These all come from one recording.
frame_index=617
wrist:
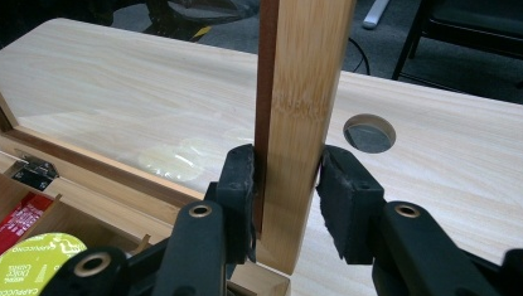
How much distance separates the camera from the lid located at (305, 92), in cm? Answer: 6.8 cm.
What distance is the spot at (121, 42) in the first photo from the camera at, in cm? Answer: About 40.7 cm.
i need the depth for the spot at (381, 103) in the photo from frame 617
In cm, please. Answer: It's about 29.2 cm away.
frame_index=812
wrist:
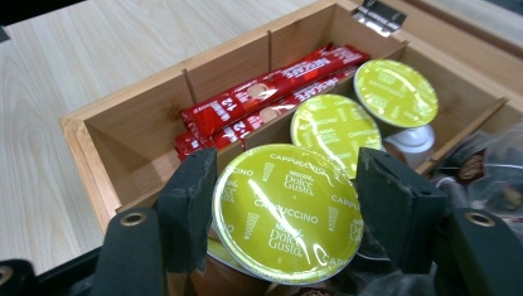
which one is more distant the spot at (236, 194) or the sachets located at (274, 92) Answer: The farther one is the sachets located at (274, 92).
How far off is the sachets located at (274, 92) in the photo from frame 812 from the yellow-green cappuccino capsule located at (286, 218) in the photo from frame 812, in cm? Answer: That's roughly 11.7 cm.
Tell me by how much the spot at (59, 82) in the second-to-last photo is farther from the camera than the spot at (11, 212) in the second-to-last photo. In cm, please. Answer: 15.7 cm more distance.
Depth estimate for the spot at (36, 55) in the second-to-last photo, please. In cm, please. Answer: The depth is 40.5 cm.
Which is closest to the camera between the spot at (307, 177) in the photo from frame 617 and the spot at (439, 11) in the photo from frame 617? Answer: the spot at (307, 177) in the photo from frame 617
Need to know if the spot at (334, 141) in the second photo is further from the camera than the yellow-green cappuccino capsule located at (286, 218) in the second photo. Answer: Yes.
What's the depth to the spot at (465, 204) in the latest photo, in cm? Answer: Depth: 14.1 cm.
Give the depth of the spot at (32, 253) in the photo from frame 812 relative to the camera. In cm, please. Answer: I'd estimate 19.2 cm.
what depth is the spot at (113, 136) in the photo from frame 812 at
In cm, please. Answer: 18.1 cm or so.
